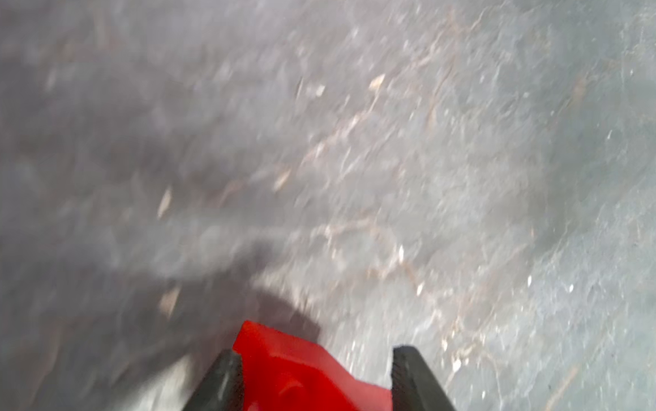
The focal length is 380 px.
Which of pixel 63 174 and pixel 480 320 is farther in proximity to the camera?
pixel 480 320

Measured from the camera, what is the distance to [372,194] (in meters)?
0.14

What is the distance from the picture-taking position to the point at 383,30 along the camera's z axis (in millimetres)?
127

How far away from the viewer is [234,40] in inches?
3.86

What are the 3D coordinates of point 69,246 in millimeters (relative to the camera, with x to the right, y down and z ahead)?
(-59, 9, 86)

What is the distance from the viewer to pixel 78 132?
0.268 feet

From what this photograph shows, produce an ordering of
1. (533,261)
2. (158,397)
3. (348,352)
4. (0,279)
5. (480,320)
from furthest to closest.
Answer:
(533,261), (480,320), (348,352), (158,397), (0,279)

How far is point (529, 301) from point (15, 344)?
0.22 m

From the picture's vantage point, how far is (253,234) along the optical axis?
4.43 inches

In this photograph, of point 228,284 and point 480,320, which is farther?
point 480,320

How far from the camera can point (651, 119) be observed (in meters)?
0.29

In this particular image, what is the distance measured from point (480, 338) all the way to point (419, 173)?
9.2cm

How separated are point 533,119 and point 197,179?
171mm

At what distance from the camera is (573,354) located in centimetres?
26.4

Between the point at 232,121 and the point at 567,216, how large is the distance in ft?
0.70

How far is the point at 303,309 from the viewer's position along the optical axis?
0.13m

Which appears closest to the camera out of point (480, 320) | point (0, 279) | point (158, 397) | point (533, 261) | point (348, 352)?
point (0, 279)

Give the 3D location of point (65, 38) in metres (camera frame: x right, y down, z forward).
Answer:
(-0.057, -0.034, 0.077)

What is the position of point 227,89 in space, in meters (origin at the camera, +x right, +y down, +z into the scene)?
(-0.027, -0.030, 0.100)

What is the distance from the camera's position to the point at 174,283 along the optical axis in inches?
3.99

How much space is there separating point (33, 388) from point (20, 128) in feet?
0.18

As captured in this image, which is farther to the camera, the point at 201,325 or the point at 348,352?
the point at 348,352

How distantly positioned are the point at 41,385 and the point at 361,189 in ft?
0.33
